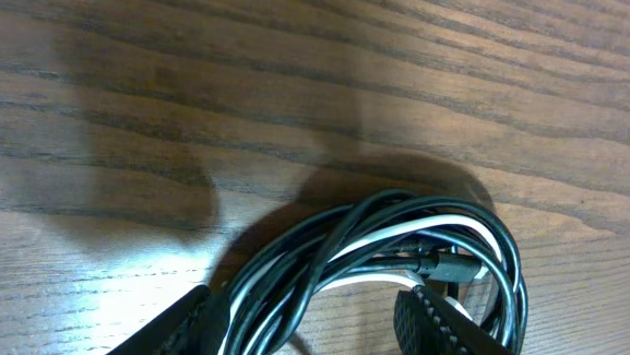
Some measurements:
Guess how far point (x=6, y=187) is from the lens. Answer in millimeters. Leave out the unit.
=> 89
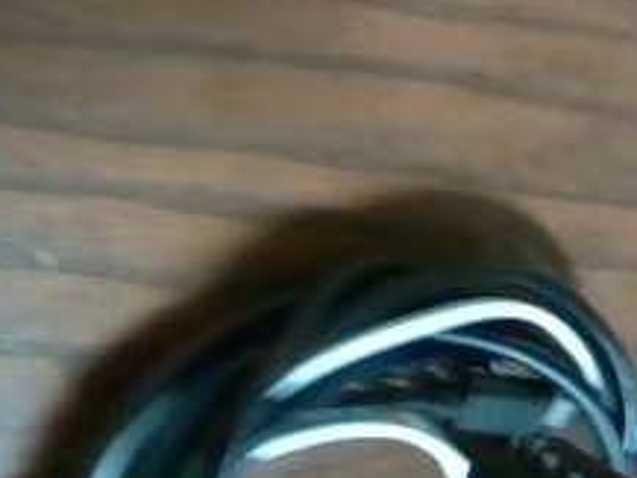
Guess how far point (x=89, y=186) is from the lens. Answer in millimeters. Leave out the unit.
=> 150
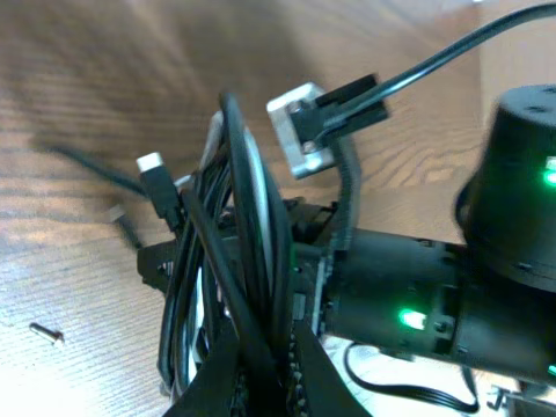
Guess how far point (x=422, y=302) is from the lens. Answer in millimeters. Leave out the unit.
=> 156
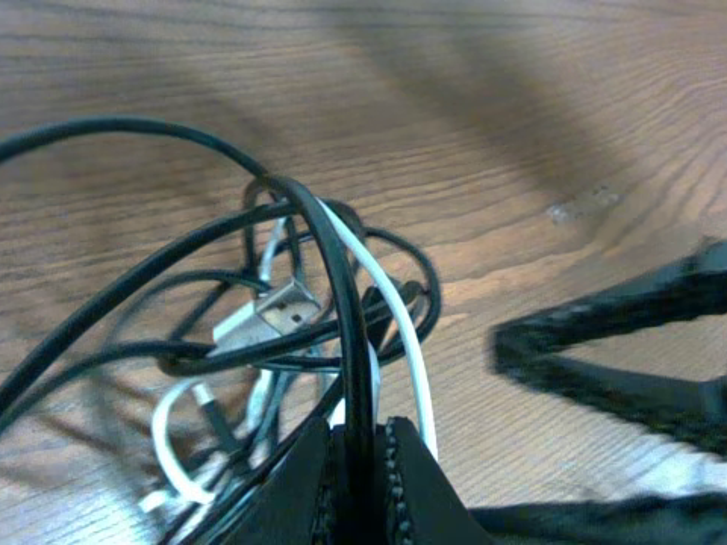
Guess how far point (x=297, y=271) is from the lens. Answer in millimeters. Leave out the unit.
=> 269
